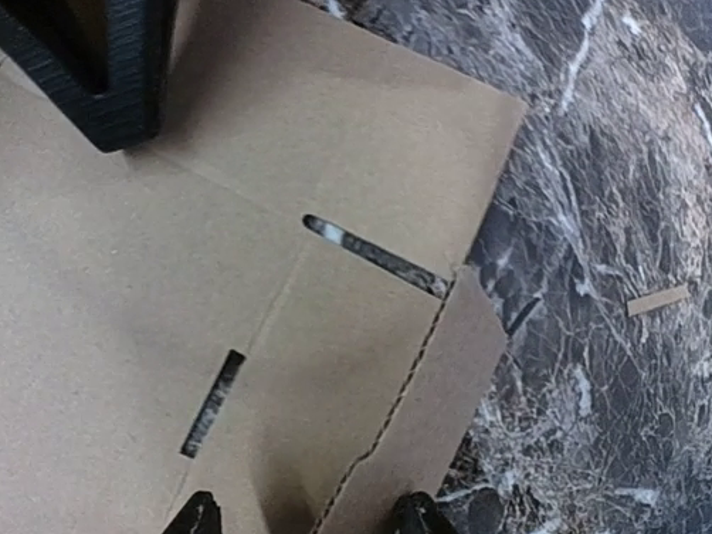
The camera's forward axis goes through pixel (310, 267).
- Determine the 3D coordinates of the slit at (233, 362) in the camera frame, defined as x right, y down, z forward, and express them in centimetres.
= (-1.9, 2.3, 11.7)
